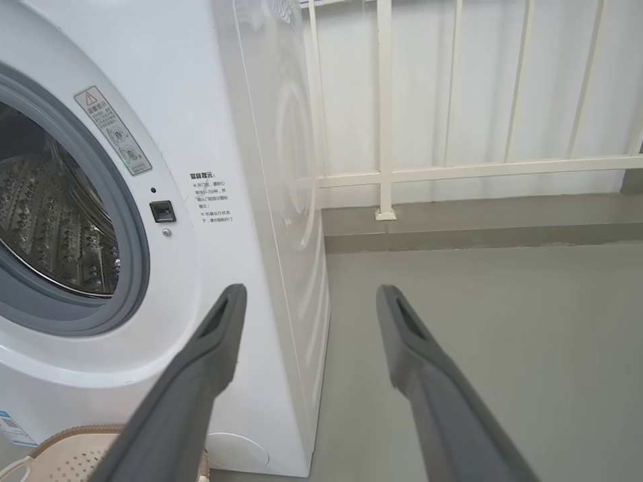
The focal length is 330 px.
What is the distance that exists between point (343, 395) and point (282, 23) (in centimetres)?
63.6

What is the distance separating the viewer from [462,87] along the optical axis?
1173 mm

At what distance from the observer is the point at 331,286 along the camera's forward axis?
1.02 m

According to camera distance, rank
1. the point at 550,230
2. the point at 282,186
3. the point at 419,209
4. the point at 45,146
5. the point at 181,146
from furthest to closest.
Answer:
1. the point at 419,209
2. the point at 550,230
3. the point at 45,146
4. the point at 282,186
5. the point at 181,146

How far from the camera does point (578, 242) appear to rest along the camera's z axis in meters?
1.11

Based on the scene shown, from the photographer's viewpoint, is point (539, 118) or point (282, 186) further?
point (539, 118)

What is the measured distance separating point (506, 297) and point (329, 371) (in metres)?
0.54

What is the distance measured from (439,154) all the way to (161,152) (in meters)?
1.16

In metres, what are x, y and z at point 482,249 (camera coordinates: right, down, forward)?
(0.541, 0.030, 1.147)

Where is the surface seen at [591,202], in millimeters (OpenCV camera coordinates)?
(977, -139, 1242)

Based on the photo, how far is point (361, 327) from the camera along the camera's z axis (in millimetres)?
841

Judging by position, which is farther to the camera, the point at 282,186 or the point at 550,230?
the point at 550,230

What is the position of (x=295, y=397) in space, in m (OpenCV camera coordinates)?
(-0.036, 0.207, 0.417)

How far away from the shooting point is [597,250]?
1.07m

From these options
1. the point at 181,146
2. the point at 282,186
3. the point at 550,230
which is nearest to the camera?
the point at 181,146

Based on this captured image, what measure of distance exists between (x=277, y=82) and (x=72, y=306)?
0.43 metres

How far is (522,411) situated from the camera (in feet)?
1.95

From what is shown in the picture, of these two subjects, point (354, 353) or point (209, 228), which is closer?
point (209, 228)

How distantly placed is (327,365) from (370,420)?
0.532ft

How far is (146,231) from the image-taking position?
336 mm

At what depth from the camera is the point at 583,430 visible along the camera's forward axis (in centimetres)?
54.9

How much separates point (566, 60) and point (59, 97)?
136.3 centimetres

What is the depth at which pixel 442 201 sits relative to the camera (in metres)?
1.39
